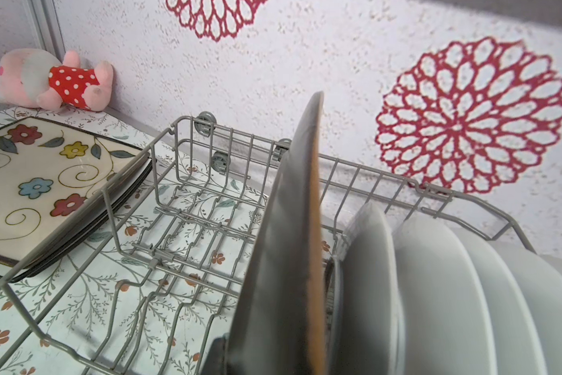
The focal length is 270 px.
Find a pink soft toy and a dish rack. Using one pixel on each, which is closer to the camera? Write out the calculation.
Pink soft toy: pixel (42, 82), depth ~ 48.6 cm
Dish rack: pixel (243, 158), depth ~ 43.7 cm
Compare the depths: 43.7 < 48.6
Answer: dish rack
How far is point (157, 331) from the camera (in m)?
0.263
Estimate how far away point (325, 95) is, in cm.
36.6
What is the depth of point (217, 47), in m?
0.409
